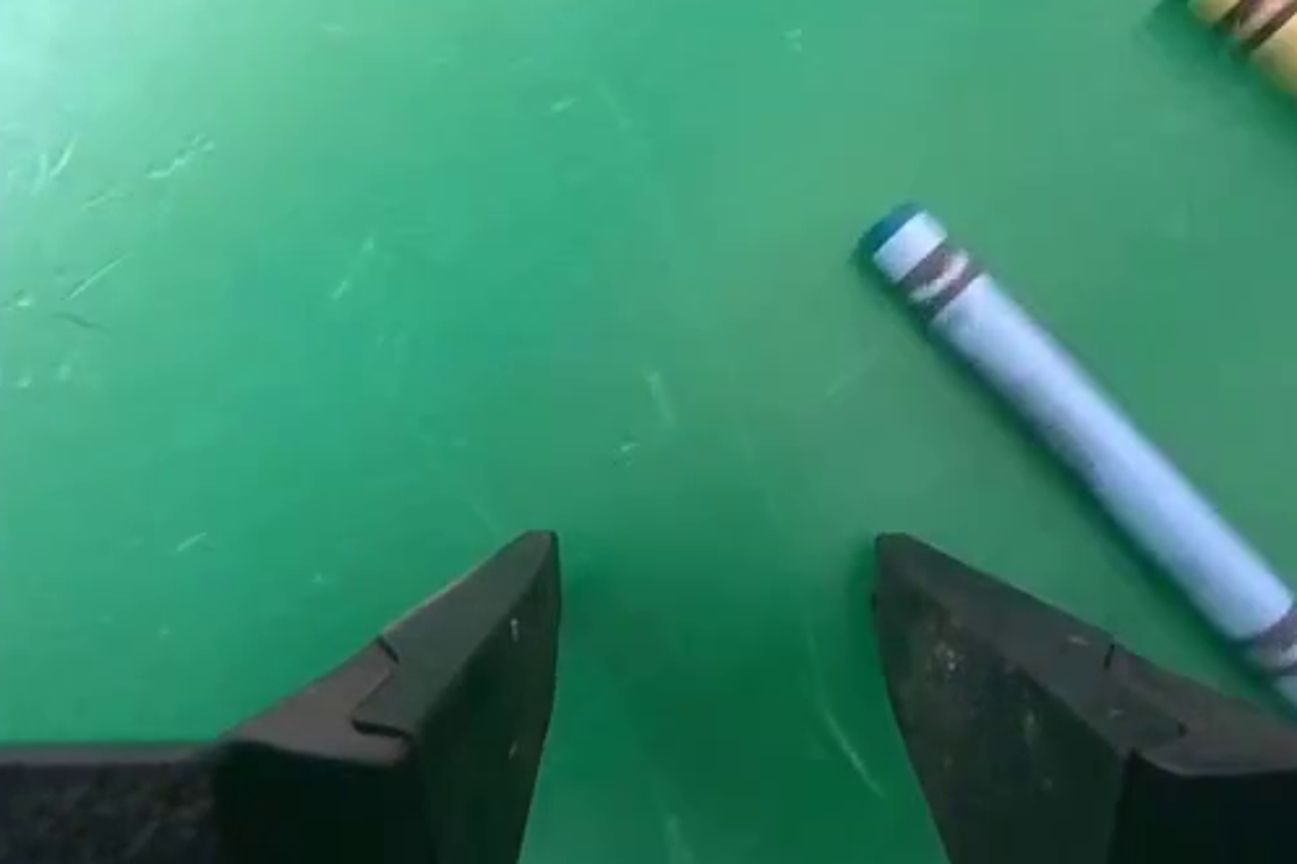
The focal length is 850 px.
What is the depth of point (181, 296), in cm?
12.1
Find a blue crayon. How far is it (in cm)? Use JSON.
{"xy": [1118, 478], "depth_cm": 10.6}
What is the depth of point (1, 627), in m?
0.116
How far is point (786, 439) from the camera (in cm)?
11.5
